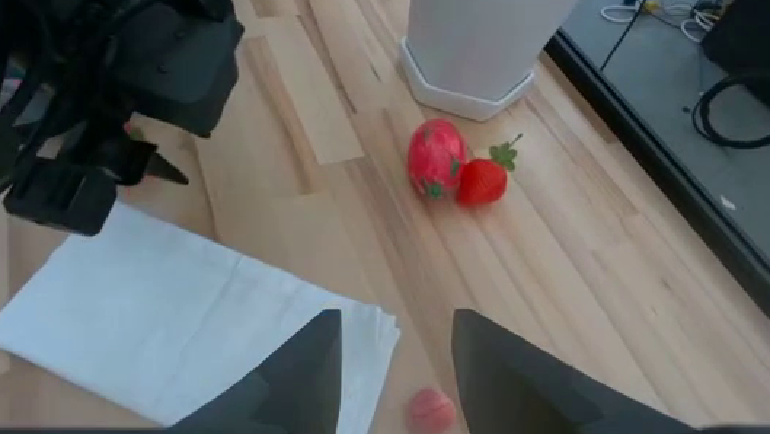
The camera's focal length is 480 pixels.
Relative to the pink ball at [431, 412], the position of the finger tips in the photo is higher.
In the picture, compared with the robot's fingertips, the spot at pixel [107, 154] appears higher.
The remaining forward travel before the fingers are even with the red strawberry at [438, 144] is 0.27 metres.
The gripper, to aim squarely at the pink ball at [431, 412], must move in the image down.
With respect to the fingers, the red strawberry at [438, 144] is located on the right.
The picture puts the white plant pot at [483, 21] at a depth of 0.36 metres.
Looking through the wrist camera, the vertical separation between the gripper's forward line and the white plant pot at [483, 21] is 0.09 metres up.
